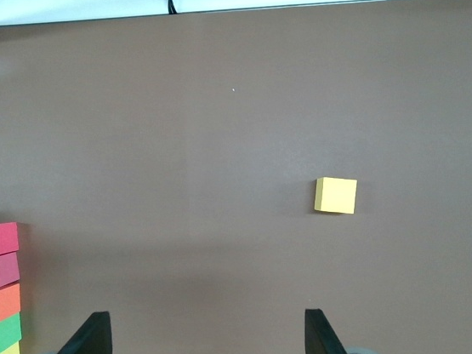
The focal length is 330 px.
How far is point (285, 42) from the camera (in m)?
0.660
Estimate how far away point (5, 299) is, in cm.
65.3
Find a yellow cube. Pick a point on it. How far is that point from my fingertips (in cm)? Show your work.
Where the fingertips would meet: pixel (208, 316), depth: about 16.4 cm
Yellow cube: pixel (336, 192), depth: about 60.1 cm
Ahead = object depth - fingertip depth = 60.1 - 16.4 = 43.7 cm
Right of the fingertips: about 20.5 cm
Down from the fingertips: about -6.6 cm
Total distance = sqrt(ahead^2 + right^2 + down^2) = sqrt(43.7^2 + 20.5^2 + (-6.6)^2) = 48.7 cm
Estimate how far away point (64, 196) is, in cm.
68.9
